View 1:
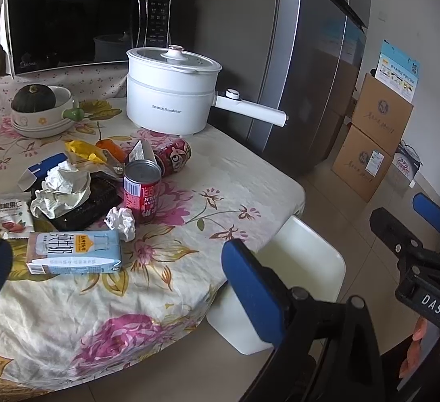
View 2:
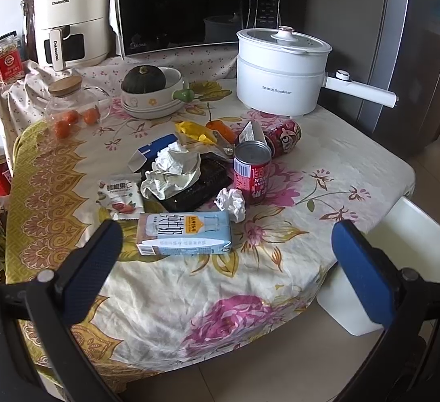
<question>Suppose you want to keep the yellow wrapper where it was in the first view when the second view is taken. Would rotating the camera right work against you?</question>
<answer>No.</answer>
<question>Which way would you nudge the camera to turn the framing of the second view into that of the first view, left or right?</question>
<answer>Right.</answer>
